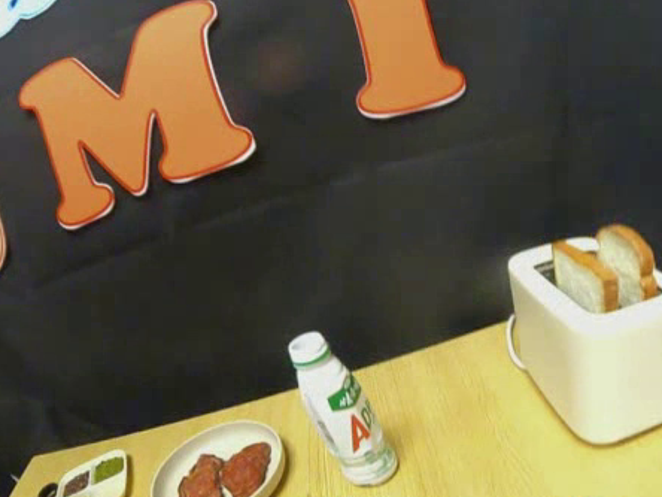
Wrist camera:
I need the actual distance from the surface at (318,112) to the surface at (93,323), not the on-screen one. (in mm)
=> 556
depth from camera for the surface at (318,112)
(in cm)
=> 67.3
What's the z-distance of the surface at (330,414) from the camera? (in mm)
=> 424
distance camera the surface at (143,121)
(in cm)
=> 67.9
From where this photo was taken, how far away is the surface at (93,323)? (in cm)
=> 78.4
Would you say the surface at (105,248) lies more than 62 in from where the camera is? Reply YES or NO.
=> NO
